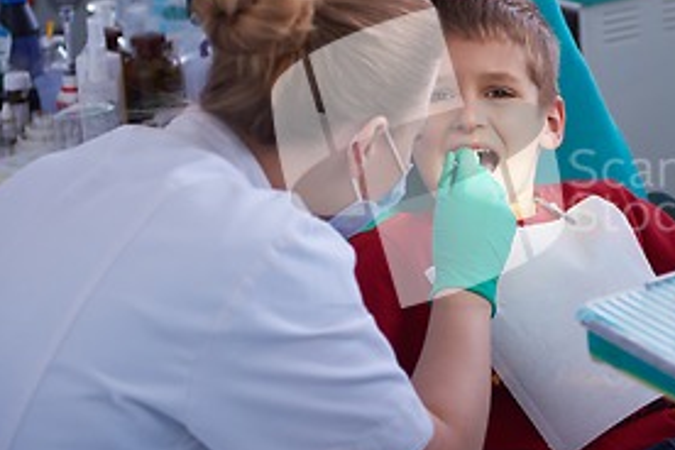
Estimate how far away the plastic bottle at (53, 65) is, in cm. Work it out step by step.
Endpoints: (61, 9), (61, 107)
Actual size ≈ 13.5 cm
Size in pixels = 107 - 9 = 98 px
Focal length ≈ 1670 px
Distance = focal length · actual size / size in pixels = 1670 · 13.5 / 98 = 230.1 cm
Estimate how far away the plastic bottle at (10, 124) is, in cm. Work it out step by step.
Endpoints: (8, 95), (8, 146)
Actual size ≈ 6.6 cm
Size in pixels = 146 - 95 = 51 px
Distance = focal length · actual size / size in pixels = 1670 · 6.6 / 51 = 216.1 cm
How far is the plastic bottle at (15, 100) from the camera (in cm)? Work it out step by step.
Endpoints: (17, 70), (16, 138)
Actual size ≈ 9.0 cm
Size in pixels = √((17 - 16)² + (138 - 70)²) = 68 px
Distance = focal length · actual size / size in pixels = 1670 · 9.0 / 68 = 221.0 cm
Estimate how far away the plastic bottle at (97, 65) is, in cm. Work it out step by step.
Endpoints: (94, 13), (101, 105)
Actual size ≈ 12.0 cm
Size in pixels = √((101 - 94)² + (105 - 13)²) = 92 px
Distance = focal length · actual size / size in pixels = 1670 · 12.0 / 92 = 217.8 cm
